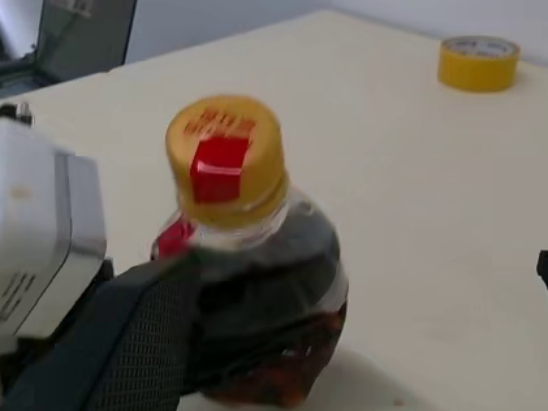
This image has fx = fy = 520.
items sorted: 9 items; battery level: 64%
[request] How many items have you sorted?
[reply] I have sorted 9 items.
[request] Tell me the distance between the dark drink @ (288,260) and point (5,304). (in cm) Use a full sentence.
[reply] The segment joining the dark drink @ (288,260) and point (5,304) has a length of 7.2 cm.
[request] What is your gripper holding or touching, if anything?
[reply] a bottle of dark liquid
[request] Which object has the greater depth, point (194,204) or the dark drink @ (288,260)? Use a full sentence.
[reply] Out of point (194,204) and the dark drink @ (288,260), the one further from the camera is the dark drink @ (288,260).
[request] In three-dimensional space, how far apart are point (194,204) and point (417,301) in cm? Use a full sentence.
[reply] distance from point (194,204) to point (417,301) is roughly 20.3 cm
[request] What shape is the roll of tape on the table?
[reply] a round ring
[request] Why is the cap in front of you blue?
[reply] The cap isn't blue; it is yellow-orange with red markings.
